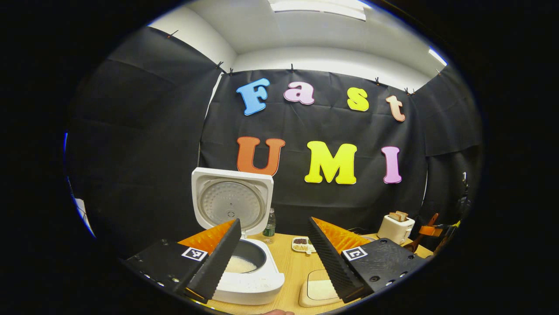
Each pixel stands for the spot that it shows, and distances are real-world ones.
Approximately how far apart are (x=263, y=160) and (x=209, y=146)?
419 mm

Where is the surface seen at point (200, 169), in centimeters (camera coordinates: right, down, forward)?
(-21.8, 2.8, 34.1)

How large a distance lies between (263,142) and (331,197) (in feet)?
2.08

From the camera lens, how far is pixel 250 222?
37.0 centimetres

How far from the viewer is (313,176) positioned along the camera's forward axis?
2.926 ft

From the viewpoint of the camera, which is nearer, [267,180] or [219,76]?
[267,180]

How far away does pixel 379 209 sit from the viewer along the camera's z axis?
2.544 feet

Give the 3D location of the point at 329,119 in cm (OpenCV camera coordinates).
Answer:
(37.3, -34.7, 95.3)

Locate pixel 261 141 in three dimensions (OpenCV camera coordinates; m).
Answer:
(-0.129, -0.148, 0.981)

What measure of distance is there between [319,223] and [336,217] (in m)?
0.83

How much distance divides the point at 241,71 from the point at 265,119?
692 mm

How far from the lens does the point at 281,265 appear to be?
0.40m

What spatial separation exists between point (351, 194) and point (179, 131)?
124.7 centimetres

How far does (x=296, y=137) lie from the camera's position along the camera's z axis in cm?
96.4

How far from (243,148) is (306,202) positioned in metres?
0.61

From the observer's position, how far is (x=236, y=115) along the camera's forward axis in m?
1.03

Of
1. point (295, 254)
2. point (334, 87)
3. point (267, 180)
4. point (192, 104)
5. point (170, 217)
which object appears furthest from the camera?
point (334, 87)

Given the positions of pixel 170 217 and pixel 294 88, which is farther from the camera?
pixel 294 88

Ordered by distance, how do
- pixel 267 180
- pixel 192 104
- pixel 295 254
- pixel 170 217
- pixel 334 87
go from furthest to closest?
pixel 334 87
pixel 192 104
pixel 170 217
pixel 295 254
pixel 267 180

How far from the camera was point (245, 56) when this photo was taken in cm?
119.7

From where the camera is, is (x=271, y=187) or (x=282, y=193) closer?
(x=271, y=187)

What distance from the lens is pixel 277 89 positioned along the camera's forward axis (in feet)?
3.40

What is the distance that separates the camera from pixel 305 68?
1084 millimetres
